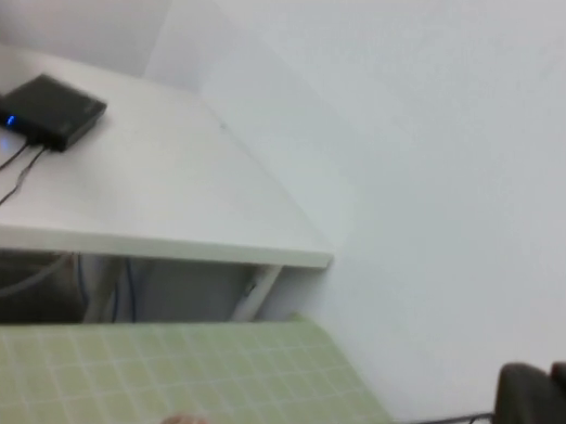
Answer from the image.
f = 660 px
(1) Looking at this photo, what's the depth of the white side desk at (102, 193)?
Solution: Close to 94.3 cm.
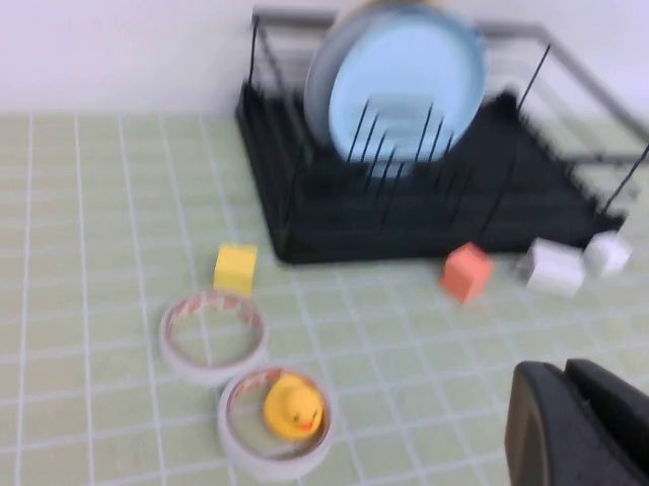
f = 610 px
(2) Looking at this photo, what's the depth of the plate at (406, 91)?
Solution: Close to 70.1 cm.
